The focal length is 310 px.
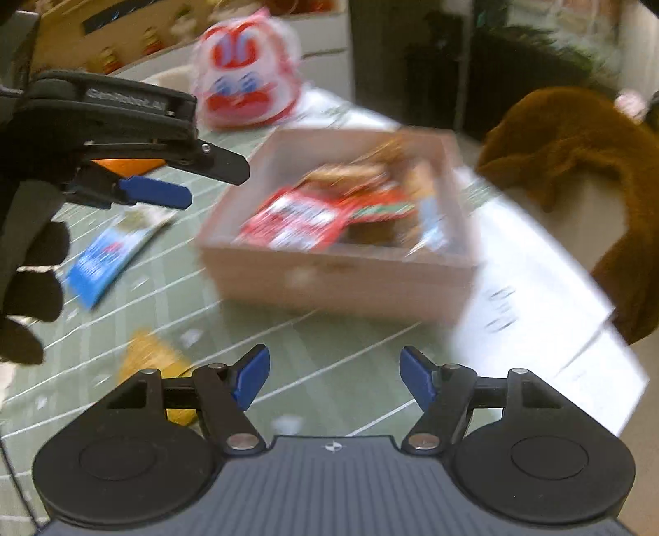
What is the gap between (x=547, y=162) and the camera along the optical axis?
0.457 m

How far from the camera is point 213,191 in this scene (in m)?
0.369

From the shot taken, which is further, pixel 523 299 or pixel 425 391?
pixel 523 299

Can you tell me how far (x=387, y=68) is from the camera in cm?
208.2

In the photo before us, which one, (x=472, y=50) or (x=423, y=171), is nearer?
(x=423, y=171)

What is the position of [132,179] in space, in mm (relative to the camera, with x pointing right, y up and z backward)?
(-145, 72, -179)

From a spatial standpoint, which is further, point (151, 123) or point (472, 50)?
point (472, 50)

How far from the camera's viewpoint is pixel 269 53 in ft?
1.317

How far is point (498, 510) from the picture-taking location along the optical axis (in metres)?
0.034

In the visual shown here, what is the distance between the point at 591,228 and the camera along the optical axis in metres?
0.410

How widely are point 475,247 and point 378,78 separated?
2.660 meters

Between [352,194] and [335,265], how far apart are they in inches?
3.74

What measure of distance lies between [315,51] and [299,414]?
1.439 meters

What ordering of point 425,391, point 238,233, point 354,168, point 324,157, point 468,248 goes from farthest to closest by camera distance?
point 324,157, point 354,168, point 238,233, point 468,248, point 425,391

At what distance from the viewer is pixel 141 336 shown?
0.668 ft

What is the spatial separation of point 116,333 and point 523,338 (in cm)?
35.8

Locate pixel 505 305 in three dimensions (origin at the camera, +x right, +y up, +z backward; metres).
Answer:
(0.145, -0.022, -0.228)

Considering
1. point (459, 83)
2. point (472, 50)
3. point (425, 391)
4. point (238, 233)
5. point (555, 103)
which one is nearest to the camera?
point (425, 391)

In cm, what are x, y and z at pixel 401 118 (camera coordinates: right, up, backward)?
(56.6, 132.6, -226.1)

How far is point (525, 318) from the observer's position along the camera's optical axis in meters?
0.218

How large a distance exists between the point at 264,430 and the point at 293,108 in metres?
0.491

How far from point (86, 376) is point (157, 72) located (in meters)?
1.263

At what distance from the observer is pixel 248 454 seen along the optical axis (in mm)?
53
